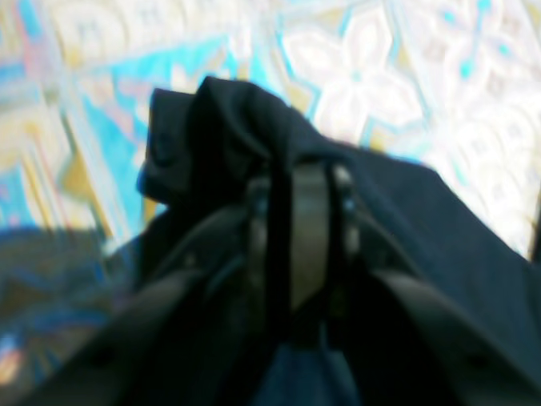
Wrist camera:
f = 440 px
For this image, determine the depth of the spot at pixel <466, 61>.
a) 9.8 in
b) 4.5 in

a

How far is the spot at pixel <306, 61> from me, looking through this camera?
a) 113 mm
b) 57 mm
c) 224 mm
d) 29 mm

c

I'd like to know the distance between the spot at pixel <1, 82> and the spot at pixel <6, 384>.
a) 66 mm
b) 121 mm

b

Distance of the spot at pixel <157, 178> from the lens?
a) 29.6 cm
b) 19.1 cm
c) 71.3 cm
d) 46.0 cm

b

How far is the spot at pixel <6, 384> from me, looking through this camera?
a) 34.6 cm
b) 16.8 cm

b

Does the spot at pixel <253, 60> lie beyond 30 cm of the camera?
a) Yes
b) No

b

